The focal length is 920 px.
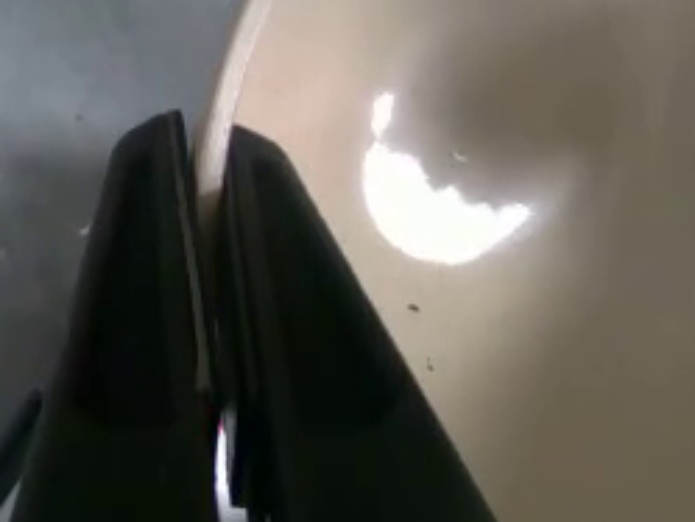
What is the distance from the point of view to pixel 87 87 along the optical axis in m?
0.628

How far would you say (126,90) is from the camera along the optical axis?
64.1 cm

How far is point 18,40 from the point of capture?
0.601 meters

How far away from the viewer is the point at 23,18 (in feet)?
1.971

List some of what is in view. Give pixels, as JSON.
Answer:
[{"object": "bowl", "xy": [637, 160]}]
